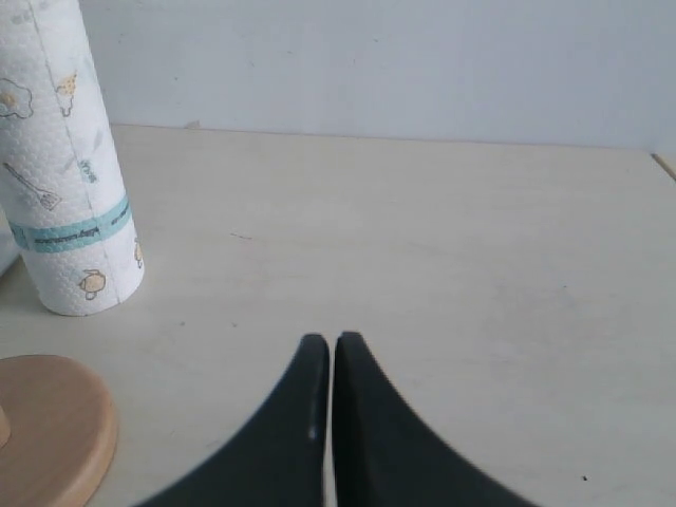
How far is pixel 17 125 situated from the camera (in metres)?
0.32

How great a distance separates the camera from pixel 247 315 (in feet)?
1.34

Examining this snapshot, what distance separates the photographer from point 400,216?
0.54 metres

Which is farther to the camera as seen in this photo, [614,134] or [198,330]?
[614,134]

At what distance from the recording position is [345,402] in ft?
0.30

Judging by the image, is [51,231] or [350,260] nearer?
[51,231]

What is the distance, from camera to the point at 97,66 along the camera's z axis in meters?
0.67

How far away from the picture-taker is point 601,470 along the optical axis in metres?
0.31

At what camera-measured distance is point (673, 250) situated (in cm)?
49.9

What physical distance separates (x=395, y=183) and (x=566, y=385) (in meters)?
0.30

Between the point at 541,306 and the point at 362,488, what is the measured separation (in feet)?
1.31

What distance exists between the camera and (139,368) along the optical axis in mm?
364

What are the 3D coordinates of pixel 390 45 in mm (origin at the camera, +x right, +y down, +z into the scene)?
(64, -223, 627)

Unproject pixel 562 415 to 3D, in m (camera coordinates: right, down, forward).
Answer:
(0.146, 0.119, 0.341)

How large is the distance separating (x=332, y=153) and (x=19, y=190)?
1.239 ft

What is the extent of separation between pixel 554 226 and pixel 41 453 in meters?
0.47

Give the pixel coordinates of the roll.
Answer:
(69, 170)

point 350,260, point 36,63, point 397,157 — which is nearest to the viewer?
point 36,63
